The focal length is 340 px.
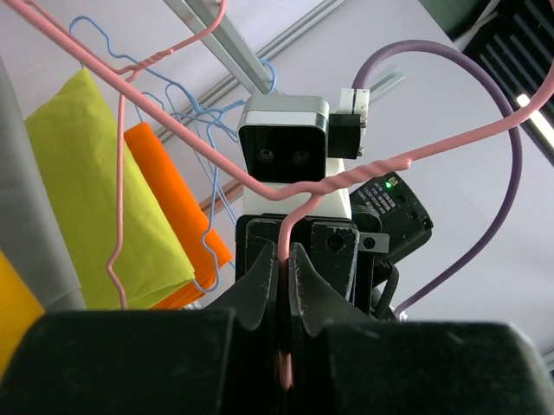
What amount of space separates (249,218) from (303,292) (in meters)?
0.086

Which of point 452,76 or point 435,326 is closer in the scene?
point 435,326

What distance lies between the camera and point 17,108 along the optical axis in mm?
299

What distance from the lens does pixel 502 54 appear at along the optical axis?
2.465 m

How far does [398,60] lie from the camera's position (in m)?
0.869

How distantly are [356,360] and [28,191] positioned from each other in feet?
1.055

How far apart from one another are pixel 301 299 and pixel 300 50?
957 millimetres

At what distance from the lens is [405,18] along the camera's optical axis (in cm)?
87.2

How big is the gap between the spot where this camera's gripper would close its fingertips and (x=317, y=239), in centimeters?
1.8

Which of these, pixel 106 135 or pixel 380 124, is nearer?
pixel 106 135

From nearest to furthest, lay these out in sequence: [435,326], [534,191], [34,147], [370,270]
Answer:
1. [435,326]
2. [370,270]
3. [34,147]
4. [534,191]

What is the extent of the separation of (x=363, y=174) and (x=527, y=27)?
283.4 centimetres

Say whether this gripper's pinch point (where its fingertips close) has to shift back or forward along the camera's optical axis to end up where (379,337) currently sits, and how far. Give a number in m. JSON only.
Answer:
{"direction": "back", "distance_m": 0.117}

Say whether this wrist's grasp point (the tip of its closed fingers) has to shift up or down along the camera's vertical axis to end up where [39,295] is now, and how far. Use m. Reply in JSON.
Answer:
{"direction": "down", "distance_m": 0.048}

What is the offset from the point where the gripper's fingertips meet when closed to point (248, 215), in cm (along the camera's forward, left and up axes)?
(2.5, 1.8, 1.5)

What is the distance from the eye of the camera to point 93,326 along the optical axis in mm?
34

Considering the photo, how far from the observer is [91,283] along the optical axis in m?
0.429

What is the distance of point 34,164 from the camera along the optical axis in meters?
0.285

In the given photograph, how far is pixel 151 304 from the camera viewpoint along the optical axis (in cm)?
47.0

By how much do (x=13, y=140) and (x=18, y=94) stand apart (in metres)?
0.435

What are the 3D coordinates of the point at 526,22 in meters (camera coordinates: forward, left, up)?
(2.176, -1.594, 1.204)

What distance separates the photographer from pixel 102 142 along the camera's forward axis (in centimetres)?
42.7

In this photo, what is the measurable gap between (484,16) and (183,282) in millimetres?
2800

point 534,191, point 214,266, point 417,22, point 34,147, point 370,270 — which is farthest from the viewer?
point 417,22

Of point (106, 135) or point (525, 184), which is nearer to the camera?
point (106, 135)

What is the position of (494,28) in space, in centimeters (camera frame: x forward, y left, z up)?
(240.6, -153.5, 129.0)

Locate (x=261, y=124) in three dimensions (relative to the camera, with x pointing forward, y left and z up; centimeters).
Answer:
(15.6, 0.9, 3.9)
